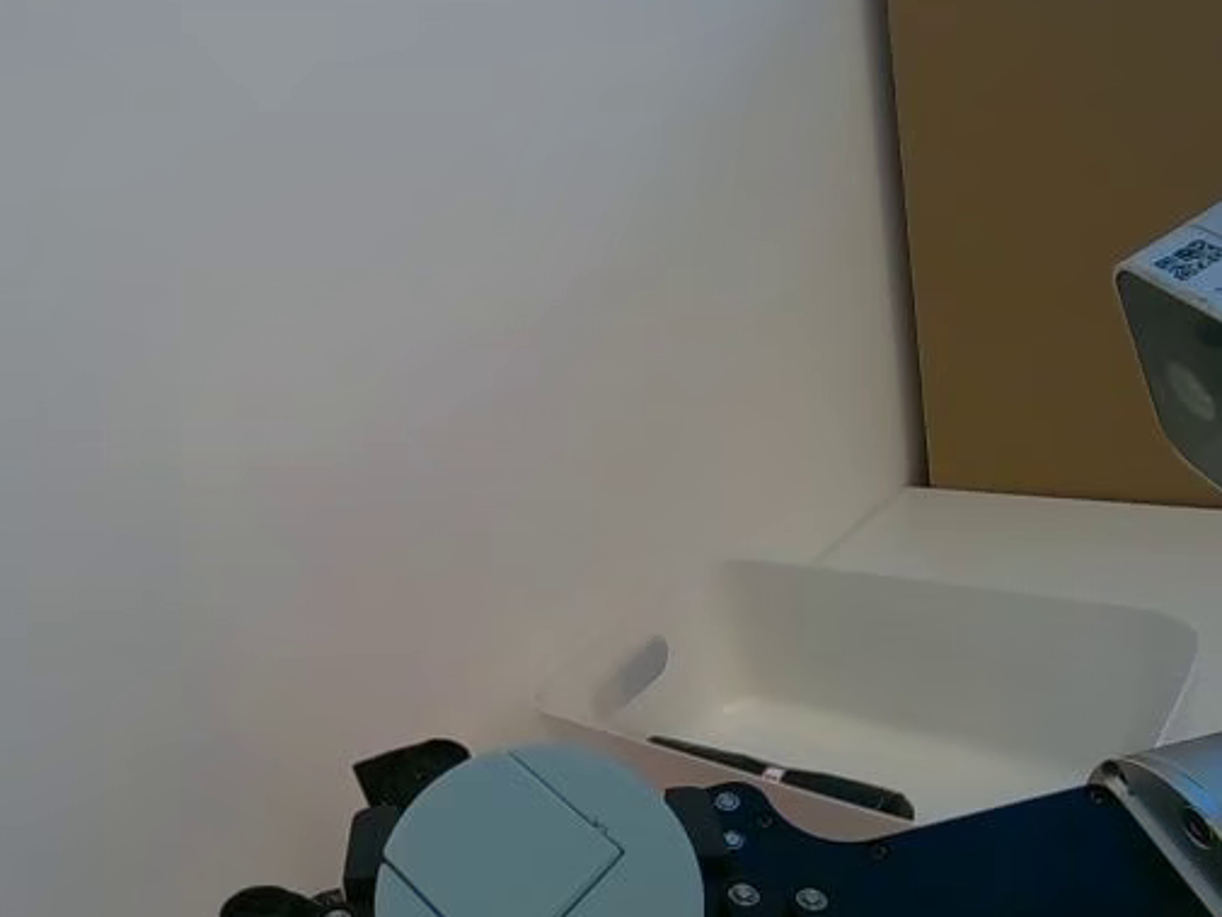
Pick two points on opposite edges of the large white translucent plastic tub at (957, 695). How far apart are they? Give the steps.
True size ≈ 31.8 cm
Edges: (579, 656), (1170, 732)
Size in pixels = √((1170 − 579)² + (732 − 656)²) = 596 px
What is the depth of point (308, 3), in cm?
47.5
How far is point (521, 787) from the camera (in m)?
0.164
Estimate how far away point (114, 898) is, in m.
0.460
